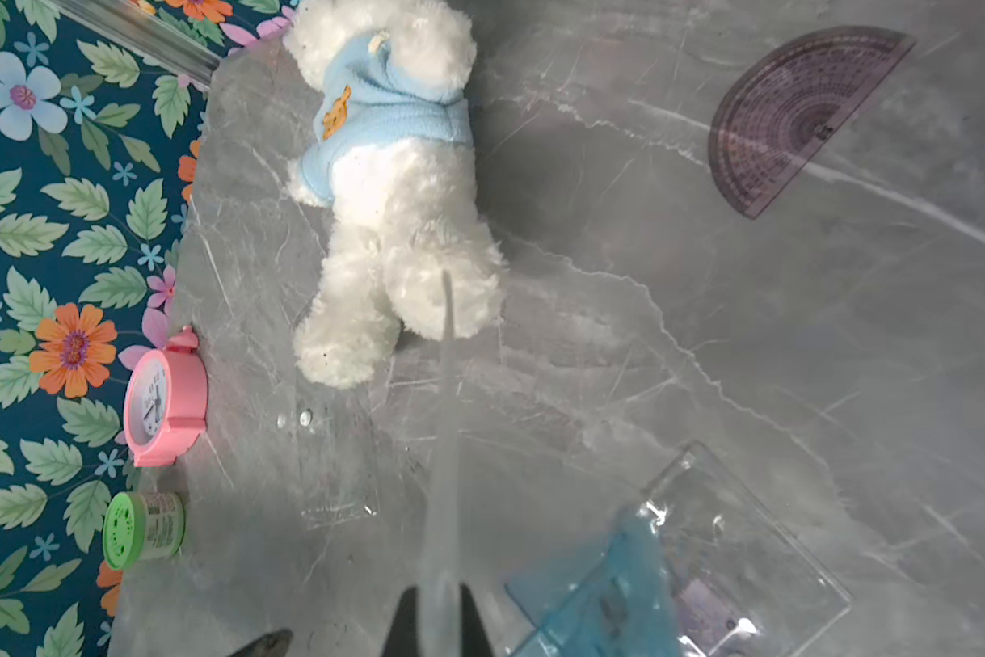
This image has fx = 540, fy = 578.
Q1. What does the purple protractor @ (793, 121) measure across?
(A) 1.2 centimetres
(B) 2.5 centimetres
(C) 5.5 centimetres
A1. (C) 5.5 centimetres

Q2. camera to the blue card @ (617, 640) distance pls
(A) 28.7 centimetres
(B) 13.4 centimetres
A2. (A) 28.7 centimetres

